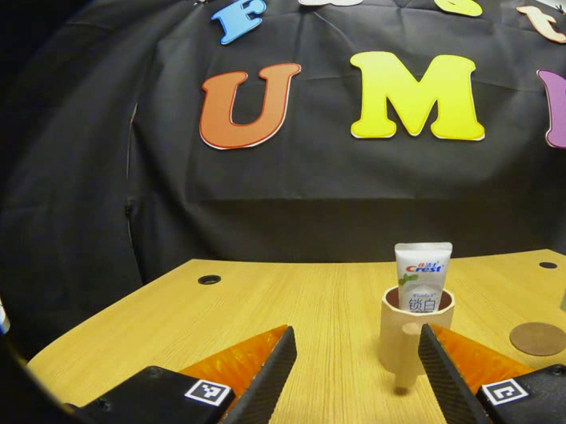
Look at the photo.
Which is nearer to the camera, would you say: the cup seen at (404, 329) or the desk seen at (300, 309)?
=> the cup
Does the gap between the lens and the toothpaste seen at (422, 275) exceed 10 inches? Answer yes or no.
=> no
distance camera the coaster seen at (538, 339)
Report lengths in inches. A rough figure will do. Spell it out.
=> six inches
Q: distance between the coaster seen at (538, 339) and the toothpaste seen at (422, 275)? Report lengths in inches. A rough figure will do. Spell it out.
=> nine inches
Please tell me the depth of the spot at pixel (299, 400) as seen from the camera. Report lengths in inches. A rough figure will do. Spell it out.
=> seven inches
Given the spot at pixel (156, 329) and the spot at pixel (397, 188), return the one closer to the camera.
=> the spot at pixel (156, 329)
